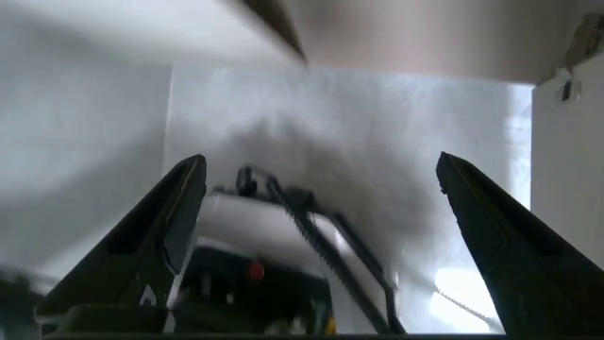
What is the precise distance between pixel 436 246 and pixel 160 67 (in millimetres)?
802

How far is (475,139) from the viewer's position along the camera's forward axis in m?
0.617

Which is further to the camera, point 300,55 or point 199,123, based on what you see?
point 199,123

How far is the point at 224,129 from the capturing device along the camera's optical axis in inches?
32.09

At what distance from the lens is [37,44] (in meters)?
0.549

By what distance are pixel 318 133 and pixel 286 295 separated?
0.373 meters

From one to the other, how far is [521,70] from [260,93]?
53.0 centimetres

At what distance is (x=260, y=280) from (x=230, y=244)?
80 mm

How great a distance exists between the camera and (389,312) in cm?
46.9

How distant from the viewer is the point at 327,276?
0.484 meters

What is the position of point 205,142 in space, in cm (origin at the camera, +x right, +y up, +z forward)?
(-25.7, 7.2, 83.6)

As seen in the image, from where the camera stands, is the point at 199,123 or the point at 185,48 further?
the point at 199,123

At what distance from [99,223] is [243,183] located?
0.424m

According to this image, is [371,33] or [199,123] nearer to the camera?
[371,33]

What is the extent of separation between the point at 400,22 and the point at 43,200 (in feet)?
2.516

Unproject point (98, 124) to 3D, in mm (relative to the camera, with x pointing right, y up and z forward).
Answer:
(-448, 99, 684)

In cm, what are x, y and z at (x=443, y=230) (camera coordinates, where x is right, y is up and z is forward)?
(30.4, -13.2, 65.8)

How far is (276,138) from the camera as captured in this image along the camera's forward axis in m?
0.769

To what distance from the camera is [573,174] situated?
0.381 meters

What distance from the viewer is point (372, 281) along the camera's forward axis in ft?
1.566

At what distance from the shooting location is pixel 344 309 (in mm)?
481
